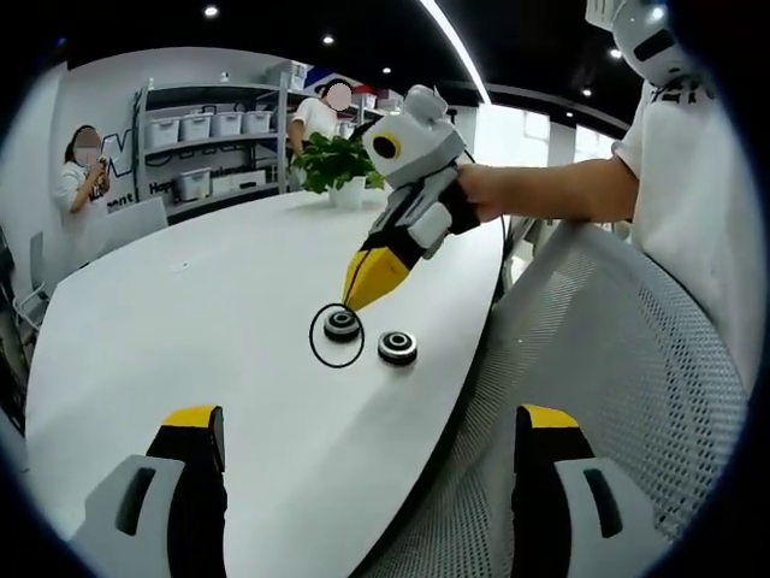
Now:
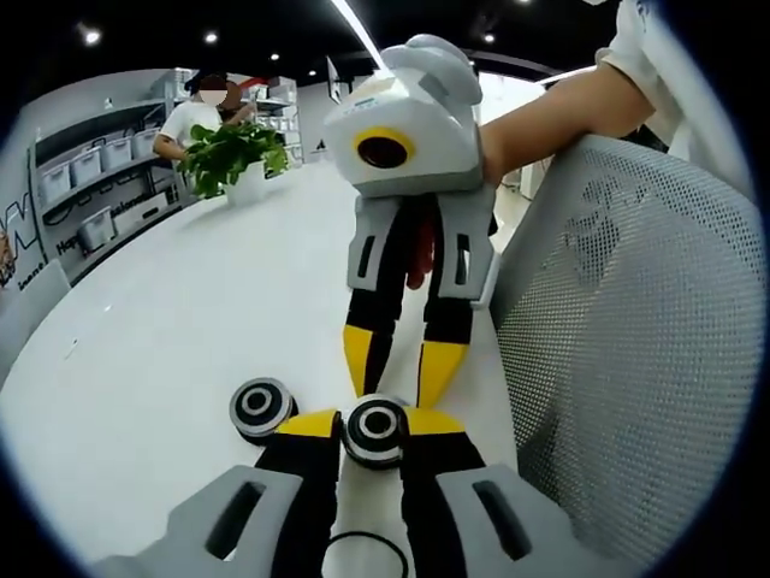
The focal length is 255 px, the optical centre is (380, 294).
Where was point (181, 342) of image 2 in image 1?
[291, 286]
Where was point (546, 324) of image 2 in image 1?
[511, 332]
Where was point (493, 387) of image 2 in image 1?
[465, 353]
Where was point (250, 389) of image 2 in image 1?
[337, 314]
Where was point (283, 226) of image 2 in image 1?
hidden
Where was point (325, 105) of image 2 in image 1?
hidden
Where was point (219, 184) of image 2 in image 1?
[326, 186]
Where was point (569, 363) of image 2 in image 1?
[512, 353]
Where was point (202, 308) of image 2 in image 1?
[309, 272]
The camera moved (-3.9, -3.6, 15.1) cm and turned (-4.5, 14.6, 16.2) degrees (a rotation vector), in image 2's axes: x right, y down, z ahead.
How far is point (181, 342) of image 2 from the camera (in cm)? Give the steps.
Same point in image 1: (291, 286)
Lens distortion: too large to triangulate
Estimated depth ≈ 19.5 cm
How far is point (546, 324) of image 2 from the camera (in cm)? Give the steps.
Same point in image 1: (511, 332)
Lens distortion: too large to triangulate
Estimated depth ≈ 16.5 cm
